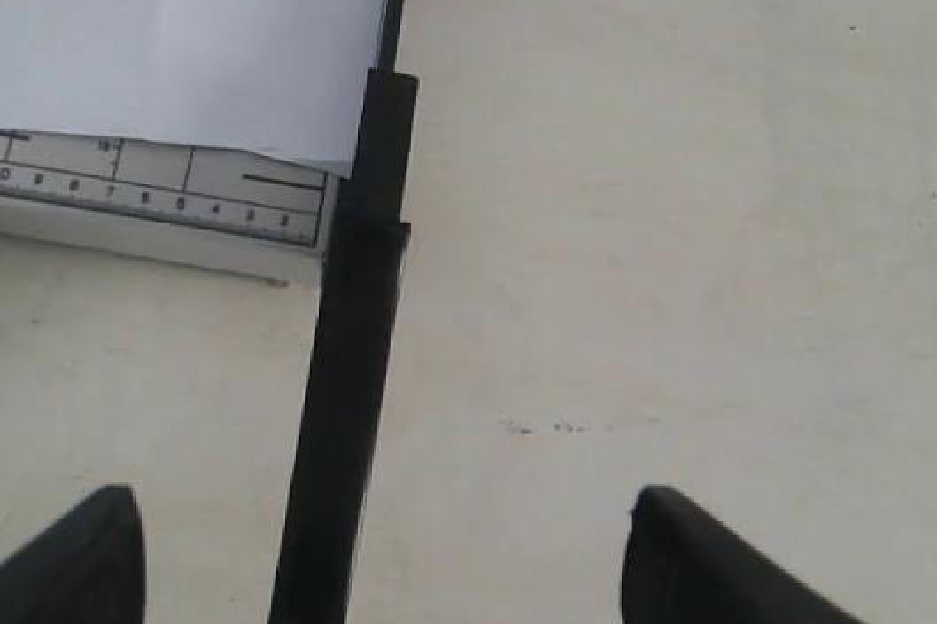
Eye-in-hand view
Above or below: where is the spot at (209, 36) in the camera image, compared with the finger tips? above
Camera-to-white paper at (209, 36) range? about 26.5 centimeters
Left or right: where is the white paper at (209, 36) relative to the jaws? left
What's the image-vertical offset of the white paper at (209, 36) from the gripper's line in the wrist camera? up: 6.0 centimeters
